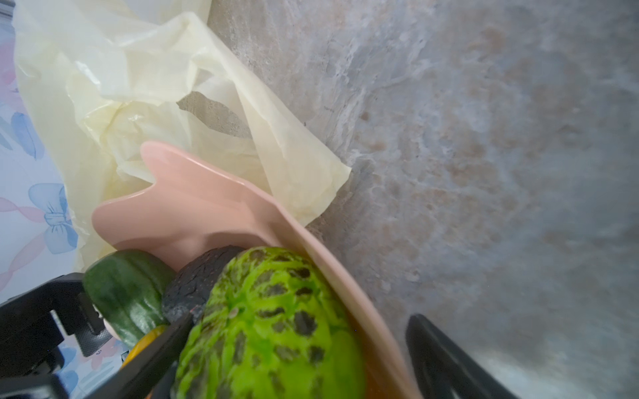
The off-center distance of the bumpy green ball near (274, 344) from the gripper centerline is 10 mm left.
